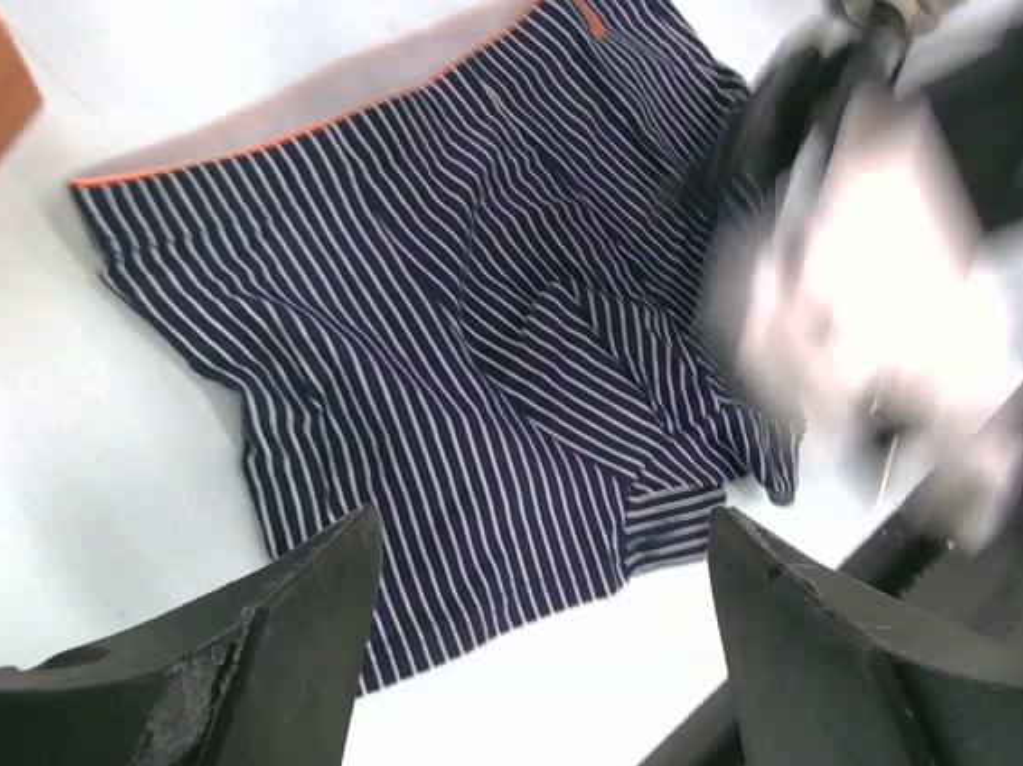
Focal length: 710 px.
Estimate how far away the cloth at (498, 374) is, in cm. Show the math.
Real span ~ 23.5 cm
Edges: (392, 98), (586, 600)
Span in the image = sqrt((586 - 392)**2 + (600 - 98)**2) = 538 px
Distance = focal length * real span / span in the image = 710 * 23.5 / 538 = 31.0 cm
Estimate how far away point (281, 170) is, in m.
0.288
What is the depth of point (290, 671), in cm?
9.8
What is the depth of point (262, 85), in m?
0.295
